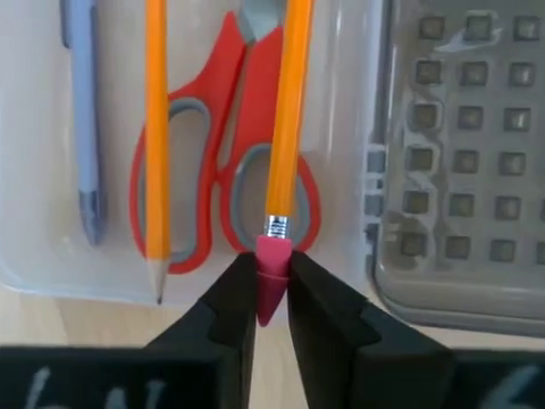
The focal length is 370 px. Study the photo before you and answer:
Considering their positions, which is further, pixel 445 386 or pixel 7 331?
pixel 7 331

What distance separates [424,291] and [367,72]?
92mm

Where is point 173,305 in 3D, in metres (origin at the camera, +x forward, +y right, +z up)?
(0.158, -0.044, -0.044)

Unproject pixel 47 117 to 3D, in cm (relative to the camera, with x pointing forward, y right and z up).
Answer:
(15.3, -10.0, 3.8)

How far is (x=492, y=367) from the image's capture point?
0.036m

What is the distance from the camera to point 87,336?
0.162 meters

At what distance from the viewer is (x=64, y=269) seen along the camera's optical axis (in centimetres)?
15.9

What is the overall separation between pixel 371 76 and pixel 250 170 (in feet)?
0.206

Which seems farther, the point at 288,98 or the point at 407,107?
the point at 407,107

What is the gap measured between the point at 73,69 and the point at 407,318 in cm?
17.2

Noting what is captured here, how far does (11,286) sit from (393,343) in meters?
0.174

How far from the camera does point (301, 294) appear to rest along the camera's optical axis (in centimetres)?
8.6

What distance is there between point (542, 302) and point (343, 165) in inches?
3.79

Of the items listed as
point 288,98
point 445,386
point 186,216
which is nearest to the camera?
point 445,386

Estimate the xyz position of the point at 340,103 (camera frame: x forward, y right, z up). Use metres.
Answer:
(0.154, 0.027, 0.041)

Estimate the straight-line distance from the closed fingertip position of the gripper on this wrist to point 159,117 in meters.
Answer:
0.062

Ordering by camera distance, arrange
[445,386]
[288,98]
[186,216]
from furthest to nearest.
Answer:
[186,216]
[288,98]
[445,386]

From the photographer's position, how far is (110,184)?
0.499 feet

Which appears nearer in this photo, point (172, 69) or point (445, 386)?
point (445, 386)

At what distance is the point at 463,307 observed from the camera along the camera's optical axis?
157mm

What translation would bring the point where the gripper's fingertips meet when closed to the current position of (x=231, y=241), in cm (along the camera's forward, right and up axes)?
(3.8, -1.7, 0.4)

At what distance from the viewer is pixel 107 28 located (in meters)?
0.148

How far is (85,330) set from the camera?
0.161 metres

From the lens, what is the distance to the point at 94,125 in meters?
0.146

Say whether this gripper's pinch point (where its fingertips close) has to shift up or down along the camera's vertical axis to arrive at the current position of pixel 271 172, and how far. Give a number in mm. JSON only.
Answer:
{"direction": "up", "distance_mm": 27}

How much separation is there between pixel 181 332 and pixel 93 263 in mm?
118

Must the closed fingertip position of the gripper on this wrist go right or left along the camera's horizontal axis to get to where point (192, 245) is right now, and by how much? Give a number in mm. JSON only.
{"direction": "left", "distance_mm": 32}
